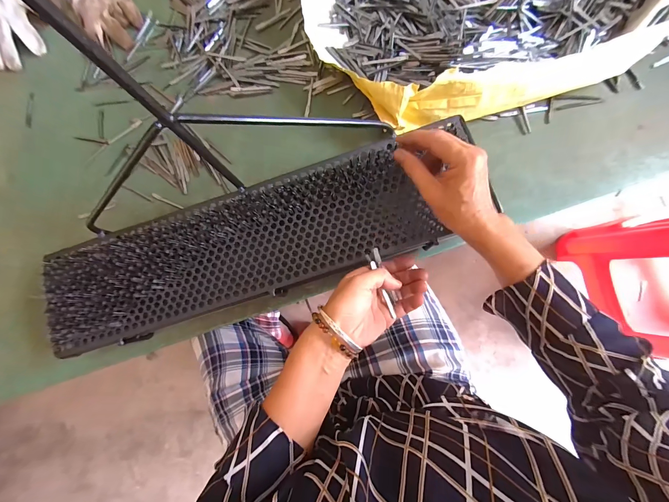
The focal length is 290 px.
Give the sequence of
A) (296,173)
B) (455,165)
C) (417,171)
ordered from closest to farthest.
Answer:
(455,165) < (417,171) < (296,173)

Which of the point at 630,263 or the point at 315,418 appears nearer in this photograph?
the point at 315,418

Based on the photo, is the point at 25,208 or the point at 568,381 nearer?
the point at 568,381

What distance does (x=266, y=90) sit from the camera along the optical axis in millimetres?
478

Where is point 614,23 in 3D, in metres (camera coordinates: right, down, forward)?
(0.402, -0.327, 0.414)

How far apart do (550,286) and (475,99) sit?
275 mm

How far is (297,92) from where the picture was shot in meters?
0.473

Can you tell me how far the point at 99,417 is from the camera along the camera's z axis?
1.049m

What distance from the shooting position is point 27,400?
1.106 meters

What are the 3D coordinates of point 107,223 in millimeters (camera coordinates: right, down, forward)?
(-376, -46, 477)

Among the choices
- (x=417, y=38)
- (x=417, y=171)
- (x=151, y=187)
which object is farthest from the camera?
(x=151, y=187)

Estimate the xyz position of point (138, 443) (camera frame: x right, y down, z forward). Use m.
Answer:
(-0.716, 0.705, 1.056)

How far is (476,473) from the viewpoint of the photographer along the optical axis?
0.694 ft

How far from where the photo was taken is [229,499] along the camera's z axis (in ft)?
0.842

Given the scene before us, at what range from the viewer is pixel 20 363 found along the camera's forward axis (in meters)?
0.441

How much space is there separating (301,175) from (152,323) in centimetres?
27.6

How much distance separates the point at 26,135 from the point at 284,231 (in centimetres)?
53.2

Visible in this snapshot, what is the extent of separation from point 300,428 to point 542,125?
20.40 inches

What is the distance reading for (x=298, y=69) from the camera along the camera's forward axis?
478mm

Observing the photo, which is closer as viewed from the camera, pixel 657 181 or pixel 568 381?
pixel 568 381

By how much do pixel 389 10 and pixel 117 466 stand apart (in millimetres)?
1566

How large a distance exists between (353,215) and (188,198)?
280 mm

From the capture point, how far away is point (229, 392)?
0.469 meters
